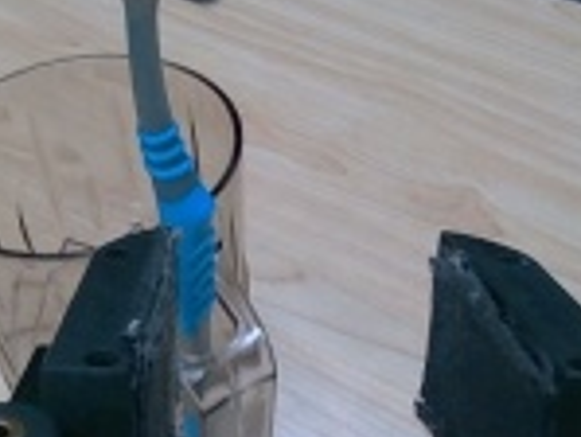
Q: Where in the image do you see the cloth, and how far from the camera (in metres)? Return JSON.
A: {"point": null, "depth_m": null}
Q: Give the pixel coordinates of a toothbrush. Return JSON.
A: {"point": [165, 173]}
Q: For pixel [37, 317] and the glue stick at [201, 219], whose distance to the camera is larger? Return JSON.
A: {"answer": null}
